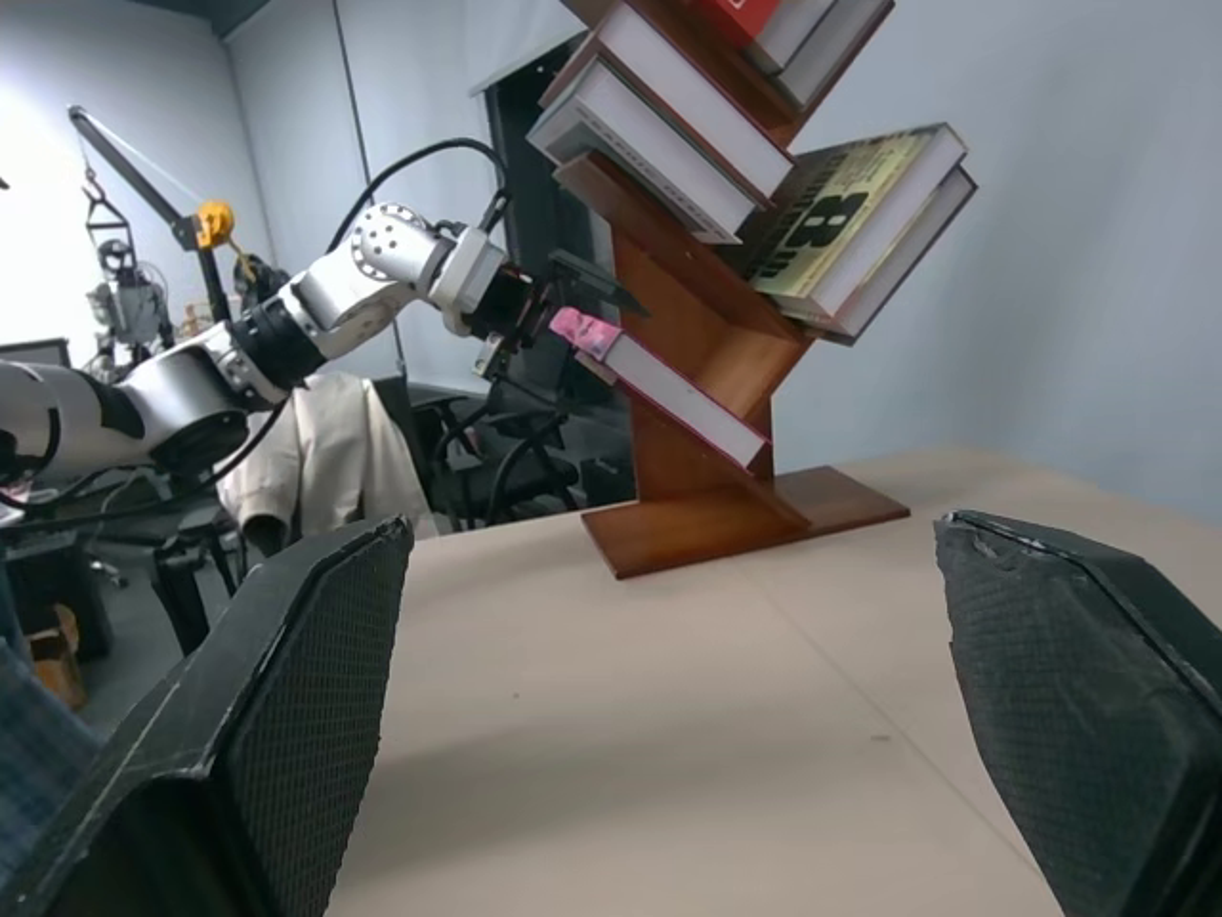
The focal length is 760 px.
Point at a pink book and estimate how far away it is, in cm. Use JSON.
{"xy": [613, 354], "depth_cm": 56.1}
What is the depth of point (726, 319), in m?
0.79
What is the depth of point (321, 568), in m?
0.08
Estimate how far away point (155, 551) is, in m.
1.29
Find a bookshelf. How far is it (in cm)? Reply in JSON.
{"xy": [739, 352], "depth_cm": 75.0}
